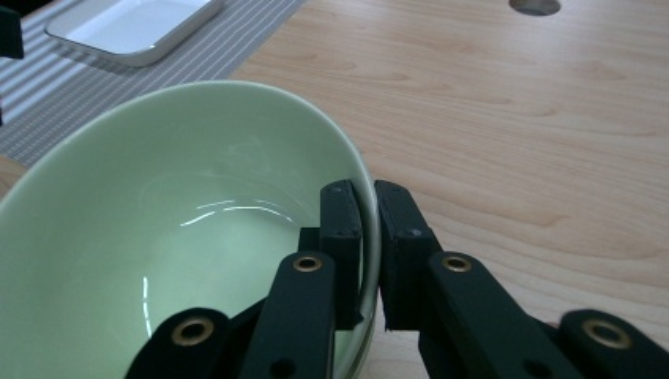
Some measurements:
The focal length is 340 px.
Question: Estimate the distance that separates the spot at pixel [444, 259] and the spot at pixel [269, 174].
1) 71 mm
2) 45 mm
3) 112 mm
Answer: 3

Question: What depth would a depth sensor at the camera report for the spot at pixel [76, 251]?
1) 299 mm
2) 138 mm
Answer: 2

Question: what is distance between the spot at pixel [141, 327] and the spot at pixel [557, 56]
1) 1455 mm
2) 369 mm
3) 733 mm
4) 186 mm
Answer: 2

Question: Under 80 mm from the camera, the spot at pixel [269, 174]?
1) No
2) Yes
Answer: 1

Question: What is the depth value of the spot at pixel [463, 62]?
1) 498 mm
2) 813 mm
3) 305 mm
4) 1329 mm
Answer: 3

